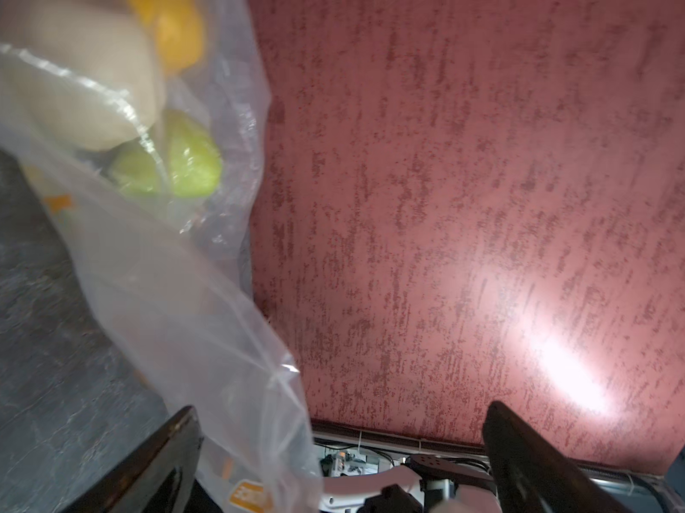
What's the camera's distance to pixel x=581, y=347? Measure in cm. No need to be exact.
Maybe 58 centimeters.
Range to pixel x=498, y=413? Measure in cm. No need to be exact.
It's 9 centimeters away.
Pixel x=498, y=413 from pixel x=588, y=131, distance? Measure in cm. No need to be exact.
It's about 55 centimeters.
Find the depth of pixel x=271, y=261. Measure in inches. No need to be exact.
24 inches.
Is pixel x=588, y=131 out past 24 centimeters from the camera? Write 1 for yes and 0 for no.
1
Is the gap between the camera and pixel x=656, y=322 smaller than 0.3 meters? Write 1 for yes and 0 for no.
0
